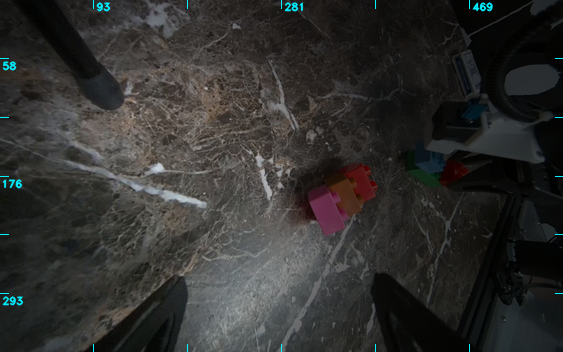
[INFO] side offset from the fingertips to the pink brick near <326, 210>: 4.1 centimeters right
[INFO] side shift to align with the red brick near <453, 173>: 25.1 centimeters right
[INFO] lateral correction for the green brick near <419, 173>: 20.5 centimeters right
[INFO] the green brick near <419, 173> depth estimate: 28.3 centimeters
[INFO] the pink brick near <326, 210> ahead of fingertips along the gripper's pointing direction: 7.2 centimeters
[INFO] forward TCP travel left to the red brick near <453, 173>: 18.5 centimeters
